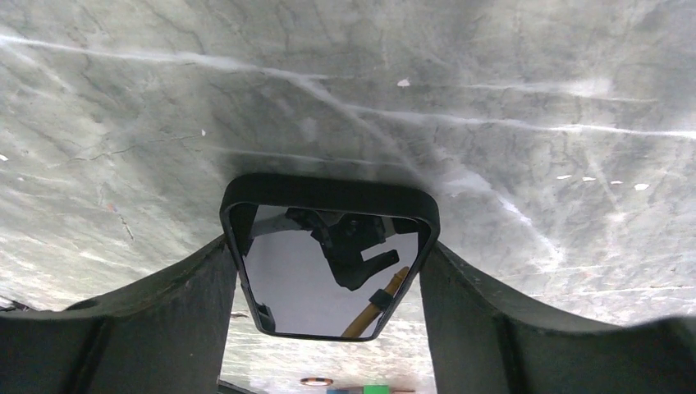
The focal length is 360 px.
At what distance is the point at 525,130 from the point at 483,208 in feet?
0.128

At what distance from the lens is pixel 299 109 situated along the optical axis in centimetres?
9.4

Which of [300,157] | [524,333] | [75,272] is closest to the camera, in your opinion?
[524,333]

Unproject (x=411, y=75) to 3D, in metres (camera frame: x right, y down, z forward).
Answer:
(0.016, -0.030, 0.085)

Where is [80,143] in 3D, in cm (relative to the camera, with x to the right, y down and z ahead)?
(-8.0, -1.7, 10.5)

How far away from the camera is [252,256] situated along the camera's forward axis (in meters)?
0.134

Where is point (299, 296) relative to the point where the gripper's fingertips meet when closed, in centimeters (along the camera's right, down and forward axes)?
(-1.5, 2.6, 0.7)

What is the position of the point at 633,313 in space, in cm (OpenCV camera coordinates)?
(18.5, 7.4, 22.6)

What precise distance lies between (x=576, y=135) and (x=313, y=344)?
9.99 inches

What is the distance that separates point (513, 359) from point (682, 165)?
0.319ft

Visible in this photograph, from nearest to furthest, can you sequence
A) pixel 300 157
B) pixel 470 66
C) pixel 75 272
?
1. pixel 470 66
2. pixel 300 157
3. pixel 75 272

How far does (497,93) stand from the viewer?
0.293ft

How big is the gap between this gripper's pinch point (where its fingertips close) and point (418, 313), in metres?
0.109

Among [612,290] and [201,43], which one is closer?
[201,43]

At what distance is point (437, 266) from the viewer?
0.118m

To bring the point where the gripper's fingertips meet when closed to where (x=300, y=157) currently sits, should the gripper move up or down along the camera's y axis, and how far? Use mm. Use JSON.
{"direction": "up", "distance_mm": 30}

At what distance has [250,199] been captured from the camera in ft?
0.366

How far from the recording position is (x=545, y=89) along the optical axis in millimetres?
88

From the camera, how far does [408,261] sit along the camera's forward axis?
0.439ft

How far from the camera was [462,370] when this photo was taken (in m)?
0.091

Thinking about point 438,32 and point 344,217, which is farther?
point 344,217

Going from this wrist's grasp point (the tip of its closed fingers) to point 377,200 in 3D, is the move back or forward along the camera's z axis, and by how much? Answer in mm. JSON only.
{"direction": "back", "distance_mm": 34}

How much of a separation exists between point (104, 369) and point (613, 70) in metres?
0.124

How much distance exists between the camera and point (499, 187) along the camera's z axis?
0.120 metres

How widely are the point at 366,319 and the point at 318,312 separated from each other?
0.95 inches

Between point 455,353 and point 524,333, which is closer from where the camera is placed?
point 524,333
